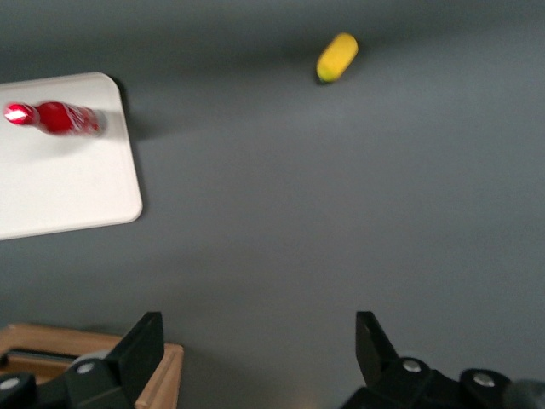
Tell me if the point at (531, 42) is nearer to the camera than 29 centimeters. Return a boolean.
False

Locate any tray with one point. Answer 'can't see it' if you can't see it.
(60, 183)

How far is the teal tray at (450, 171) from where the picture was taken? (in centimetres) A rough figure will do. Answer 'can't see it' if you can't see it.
can't see it

